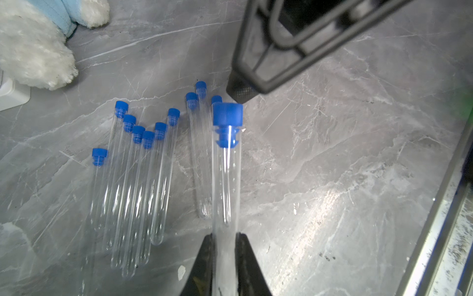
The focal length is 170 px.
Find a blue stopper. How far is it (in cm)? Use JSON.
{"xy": [173, 113], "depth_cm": 23.2}
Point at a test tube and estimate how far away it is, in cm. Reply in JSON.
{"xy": [160, 212], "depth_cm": 20.1}
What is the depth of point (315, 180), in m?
0.207
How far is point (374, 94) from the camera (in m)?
0.238
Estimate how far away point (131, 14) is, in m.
0.299
